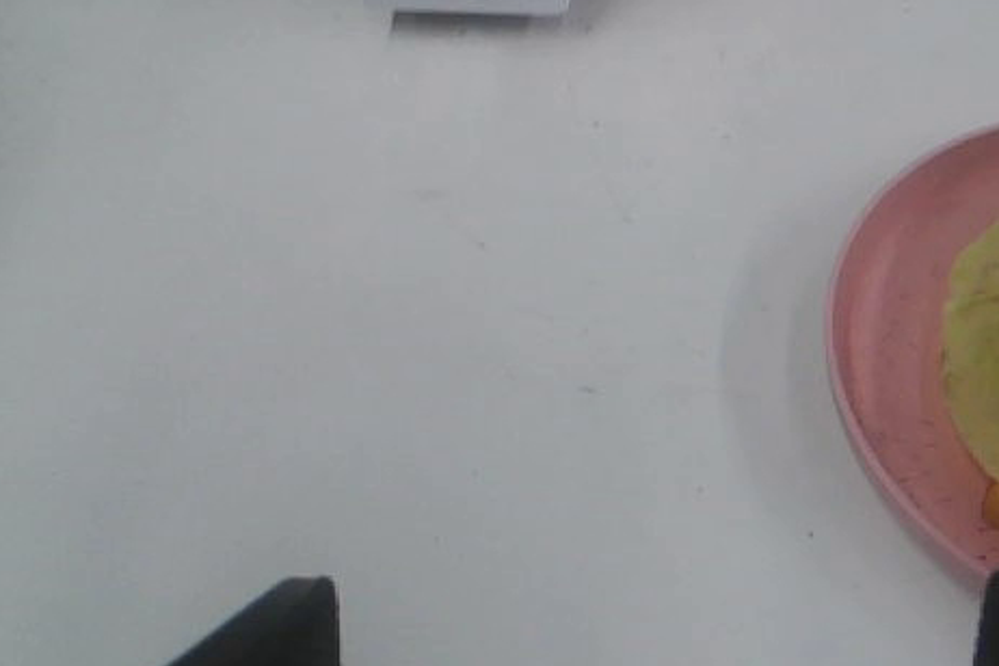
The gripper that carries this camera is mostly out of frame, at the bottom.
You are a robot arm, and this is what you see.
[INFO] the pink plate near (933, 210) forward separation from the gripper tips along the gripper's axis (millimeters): 315
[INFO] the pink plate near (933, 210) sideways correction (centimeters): right: 11
